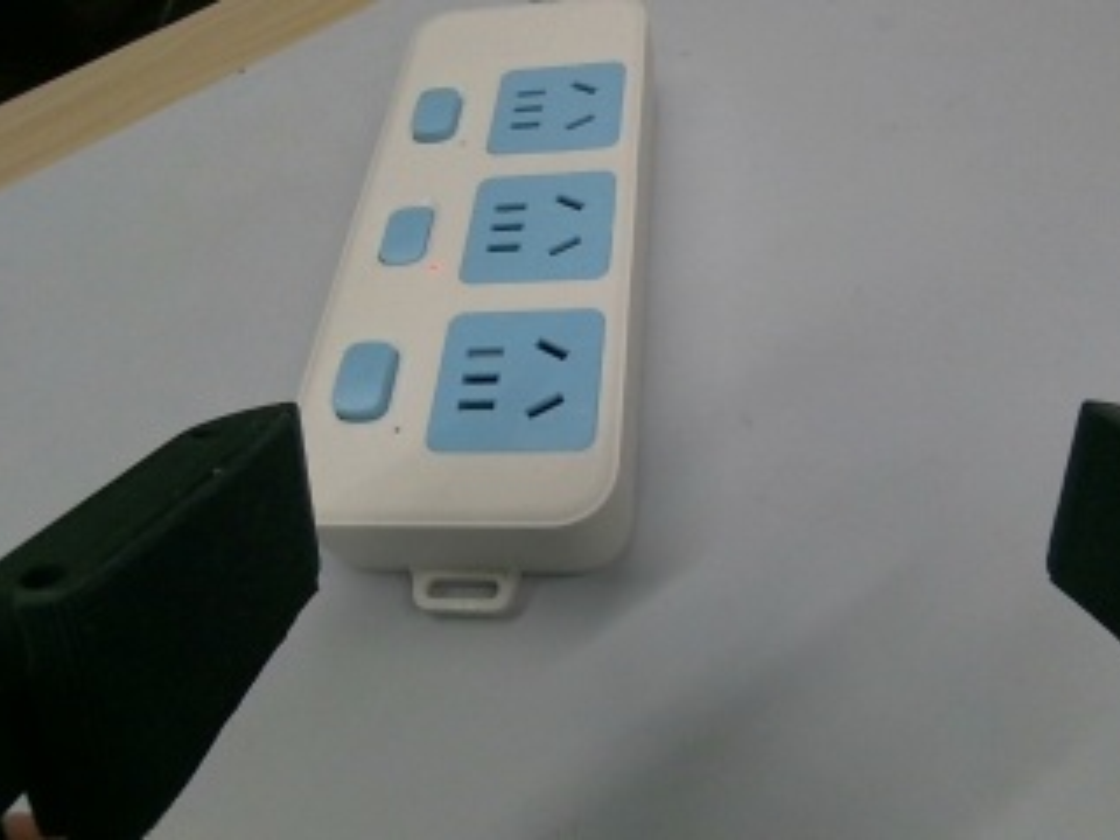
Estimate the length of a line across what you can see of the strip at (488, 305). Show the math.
Real span ≈ 7.2 cm
Edge pixels: (331, 299), (639, 312)
Span in pixels = sqrt((639 - 331)^2 + (312 - 299)^2) = 308 px
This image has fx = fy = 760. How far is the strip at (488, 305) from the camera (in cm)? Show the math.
Distance from the camera = focal length * real span / span in pixels = 760 * 7.2 / 308 = 17.8 cm
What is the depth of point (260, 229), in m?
0.23
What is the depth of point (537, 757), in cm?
14.5
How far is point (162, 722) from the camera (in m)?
0.07
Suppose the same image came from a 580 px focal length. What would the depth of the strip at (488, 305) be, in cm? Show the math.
Distance from the camera = focal length * real span / span in pixels = 580 * 7.2 / 308 = 13.6 cm
